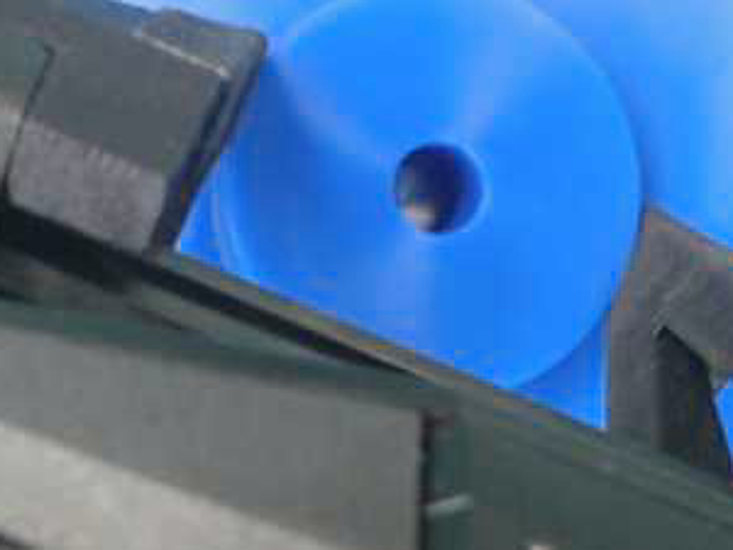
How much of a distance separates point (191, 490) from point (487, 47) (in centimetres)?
8.6

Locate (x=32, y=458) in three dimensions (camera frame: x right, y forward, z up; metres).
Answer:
(-0.020, 0.094, -0.011)

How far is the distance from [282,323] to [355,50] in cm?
4.4

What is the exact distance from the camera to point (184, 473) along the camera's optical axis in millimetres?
94

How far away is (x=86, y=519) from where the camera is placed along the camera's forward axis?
9.4 cm

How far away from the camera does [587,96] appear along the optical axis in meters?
0.169

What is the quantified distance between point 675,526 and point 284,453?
27 millimetres

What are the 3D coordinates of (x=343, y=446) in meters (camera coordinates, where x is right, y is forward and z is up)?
(-0.001, 0.100, -0.011)

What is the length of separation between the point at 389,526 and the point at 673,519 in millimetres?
21

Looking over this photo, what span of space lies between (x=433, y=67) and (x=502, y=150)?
0.038ft

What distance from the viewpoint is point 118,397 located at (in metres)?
0.099

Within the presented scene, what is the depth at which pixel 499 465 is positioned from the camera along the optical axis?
0.102 meters

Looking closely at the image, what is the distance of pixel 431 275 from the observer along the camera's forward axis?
17.1 centimetres

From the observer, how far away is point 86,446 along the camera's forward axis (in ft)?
0.310

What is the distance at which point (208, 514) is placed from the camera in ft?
0.303

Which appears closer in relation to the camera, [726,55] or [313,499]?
[313,499]

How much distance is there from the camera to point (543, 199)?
0.170 meters

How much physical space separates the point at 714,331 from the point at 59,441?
8.6 centimetres

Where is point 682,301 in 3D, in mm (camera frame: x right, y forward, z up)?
(33, 165, -3)

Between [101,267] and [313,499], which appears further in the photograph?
[101,267]
